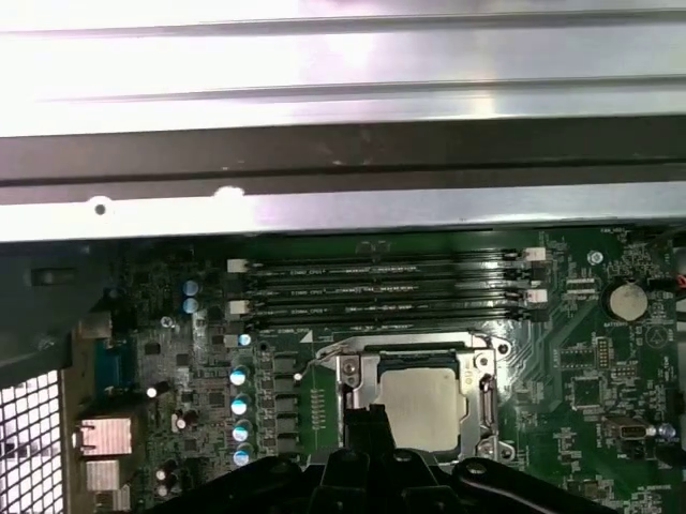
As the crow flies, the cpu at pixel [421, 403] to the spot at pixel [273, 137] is 18 centimeters.
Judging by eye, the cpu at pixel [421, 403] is 22 centimeters from the camera.
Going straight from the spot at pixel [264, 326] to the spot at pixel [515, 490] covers 15 centimeters.
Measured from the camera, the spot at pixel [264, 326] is 22 centimeters away.
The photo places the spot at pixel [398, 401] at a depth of 22 centimeters.
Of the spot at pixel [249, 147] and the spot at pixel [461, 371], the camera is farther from the spot at pixel [461, 371].
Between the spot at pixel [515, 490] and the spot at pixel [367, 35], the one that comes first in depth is the spot at pixel [515, 490].
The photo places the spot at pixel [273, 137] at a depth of 7 centimeters.
